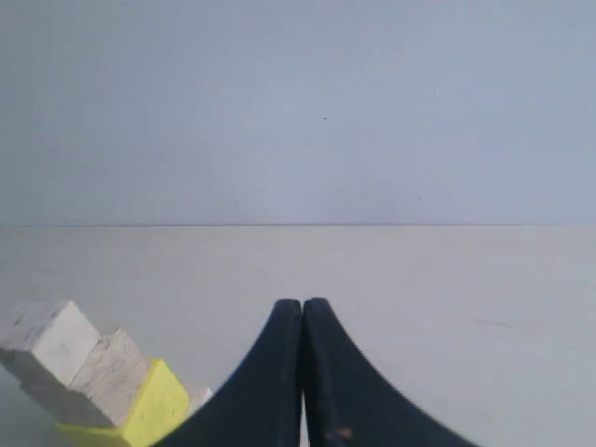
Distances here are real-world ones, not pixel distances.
dist the spot at x=247, y=145 to the spot at x=259, y=225?
~13.9 centimeters.
How far from the camera would you say the spot at x=259, y=225 is?
~65.4 centimeters.
Depth reading at the spot at x=203, y=100?
~53.1 centimeters.
Guess how far the spot at x=575, y=91 is from the lens.
~41.4 centimeters.
Need depth of the spot at x=302, y=197 from the camera.
~59.5 centimeters.
distance from camera to the spot at x=470, y=276?
~49.6 centimeters.
Give me the depth of the spot at x=247, y=145.
~56.0 centimeters.
